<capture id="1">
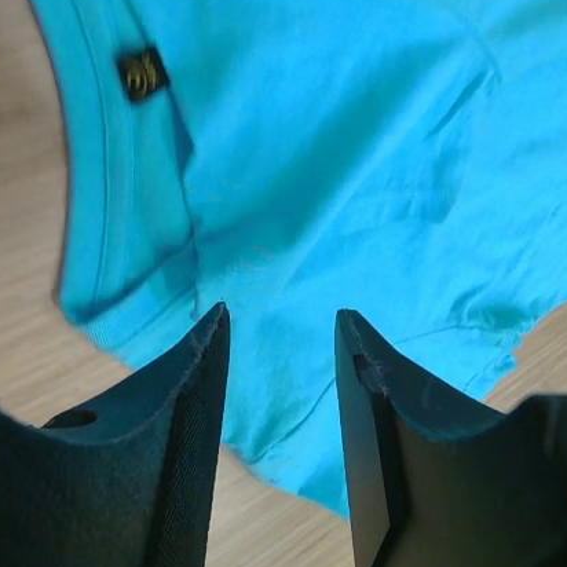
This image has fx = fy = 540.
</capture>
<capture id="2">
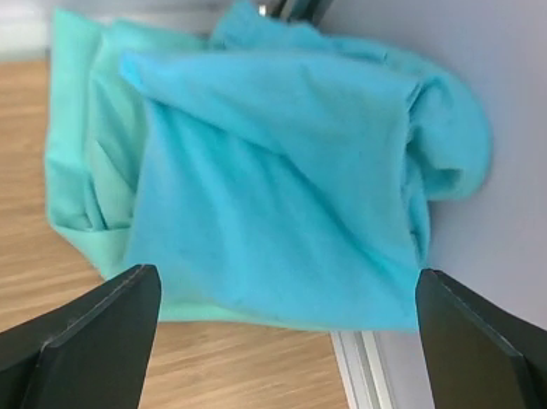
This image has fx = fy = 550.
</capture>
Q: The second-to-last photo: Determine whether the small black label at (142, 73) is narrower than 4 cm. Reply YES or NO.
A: YES
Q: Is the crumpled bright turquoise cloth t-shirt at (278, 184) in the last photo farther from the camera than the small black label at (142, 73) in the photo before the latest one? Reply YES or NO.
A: YES
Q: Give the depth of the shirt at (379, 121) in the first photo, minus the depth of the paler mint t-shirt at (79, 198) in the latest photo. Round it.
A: -7 cm
